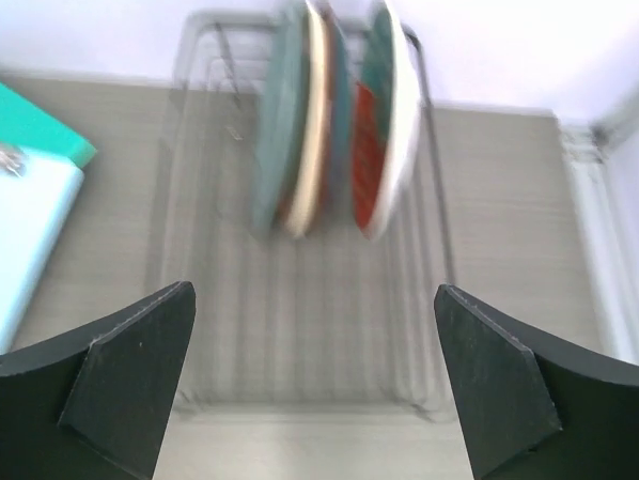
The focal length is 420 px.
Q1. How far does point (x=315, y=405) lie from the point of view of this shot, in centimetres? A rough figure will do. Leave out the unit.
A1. 42

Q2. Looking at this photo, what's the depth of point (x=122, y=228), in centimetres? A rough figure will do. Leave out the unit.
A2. 47

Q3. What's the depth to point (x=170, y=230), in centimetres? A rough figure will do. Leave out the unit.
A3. 48

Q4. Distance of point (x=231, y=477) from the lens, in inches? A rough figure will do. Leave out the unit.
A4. 15

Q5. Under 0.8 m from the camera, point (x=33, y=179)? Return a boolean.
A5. True

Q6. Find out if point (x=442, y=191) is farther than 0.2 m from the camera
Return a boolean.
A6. True

